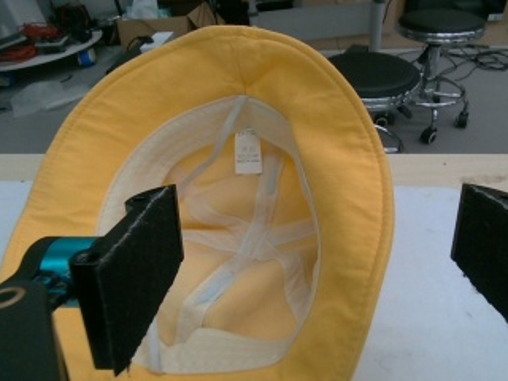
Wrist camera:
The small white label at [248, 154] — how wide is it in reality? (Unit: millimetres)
20 mm
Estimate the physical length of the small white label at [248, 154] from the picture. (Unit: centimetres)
3.2 cm
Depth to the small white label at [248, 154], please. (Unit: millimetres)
250 mm
